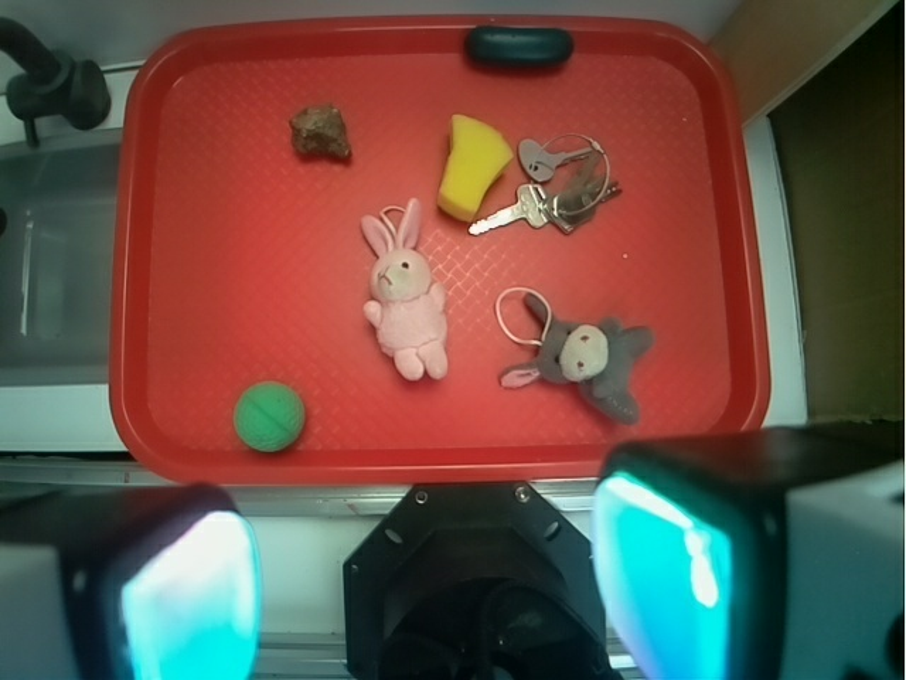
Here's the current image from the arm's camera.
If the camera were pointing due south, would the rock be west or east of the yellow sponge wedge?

east

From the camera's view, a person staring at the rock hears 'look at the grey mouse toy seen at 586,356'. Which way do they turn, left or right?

right

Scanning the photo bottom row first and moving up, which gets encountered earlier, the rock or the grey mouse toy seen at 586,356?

the grey mouse toy

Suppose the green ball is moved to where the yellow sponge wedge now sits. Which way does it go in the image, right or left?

right

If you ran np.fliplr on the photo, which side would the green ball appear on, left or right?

right

